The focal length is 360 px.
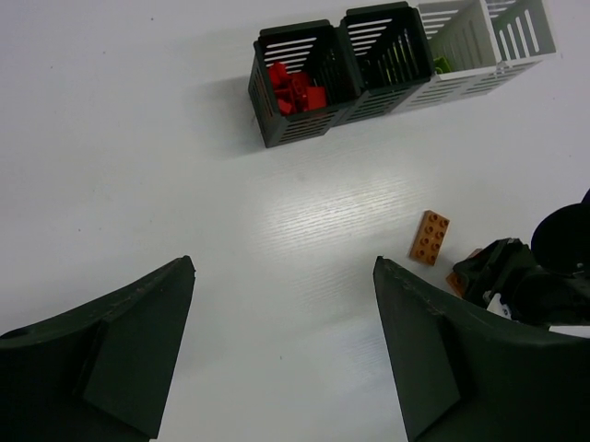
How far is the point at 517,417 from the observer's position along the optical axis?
0.194 ft

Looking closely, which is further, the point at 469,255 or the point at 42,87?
the point at 469,255

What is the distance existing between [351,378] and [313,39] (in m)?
0.370

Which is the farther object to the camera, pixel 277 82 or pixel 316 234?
pixel 316 234

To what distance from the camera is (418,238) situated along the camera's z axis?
44.5 centimetres

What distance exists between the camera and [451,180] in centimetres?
47.1

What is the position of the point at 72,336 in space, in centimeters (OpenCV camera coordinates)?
(-4.6, 2.3, 7.2)

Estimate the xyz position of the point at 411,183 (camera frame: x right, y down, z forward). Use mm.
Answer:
(144, -48, 458)

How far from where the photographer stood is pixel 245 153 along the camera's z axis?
41.4 cm

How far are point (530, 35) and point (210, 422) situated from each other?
0.564 metres

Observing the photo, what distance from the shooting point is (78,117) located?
378 millimetres

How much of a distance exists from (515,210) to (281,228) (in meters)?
0.326

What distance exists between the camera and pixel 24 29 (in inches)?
14.73

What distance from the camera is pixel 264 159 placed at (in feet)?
1.373

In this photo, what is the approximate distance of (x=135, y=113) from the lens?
1.283ft

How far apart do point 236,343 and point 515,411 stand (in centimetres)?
36.6

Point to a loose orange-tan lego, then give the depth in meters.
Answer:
[430, 238], 0.448 meters

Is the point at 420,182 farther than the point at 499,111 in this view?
No
